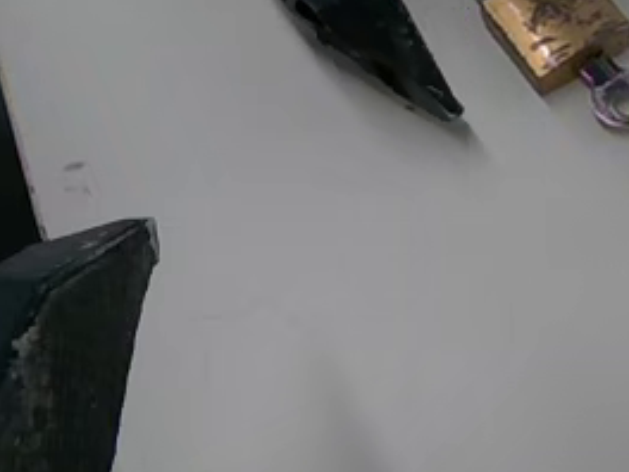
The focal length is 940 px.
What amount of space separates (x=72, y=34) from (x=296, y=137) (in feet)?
0.195

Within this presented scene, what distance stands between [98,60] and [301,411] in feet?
0.298

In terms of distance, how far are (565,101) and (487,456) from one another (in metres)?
0.073

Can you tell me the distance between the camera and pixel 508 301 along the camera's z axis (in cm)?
17.6

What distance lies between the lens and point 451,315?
6.94 inches

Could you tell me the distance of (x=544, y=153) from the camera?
0.186 m

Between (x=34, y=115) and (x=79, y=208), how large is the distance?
0.086 feet

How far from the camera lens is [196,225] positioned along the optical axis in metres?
0.191

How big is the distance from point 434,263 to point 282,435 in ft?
0.139

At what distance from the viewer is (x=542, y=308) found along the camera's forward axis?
0.174 meters

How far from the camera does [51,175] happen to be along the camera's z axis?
7.90 inches

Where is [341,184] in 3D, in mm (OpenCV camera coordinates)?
(6, -10, 190)

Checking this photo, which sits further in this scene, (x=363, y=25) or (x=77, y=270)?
(x=363, y=25)

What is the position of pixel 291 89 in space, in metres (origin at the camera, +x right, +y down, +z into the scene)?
(-0.005, -0.031, 0.199)

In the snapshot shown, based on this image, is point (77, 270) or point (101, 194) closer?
point (77, 270)

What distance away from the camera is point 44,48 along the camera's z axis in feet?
0.698

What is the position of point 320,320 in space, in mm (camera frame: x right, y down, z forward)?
(1, 16, 180)

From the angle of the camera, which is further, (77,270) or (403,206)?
(403,206)

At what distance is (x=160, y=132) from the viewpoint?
20.0cm

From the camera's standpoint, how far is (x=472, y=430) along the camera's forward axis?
167 mm

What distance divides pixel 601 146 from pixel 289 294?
0.225 ft
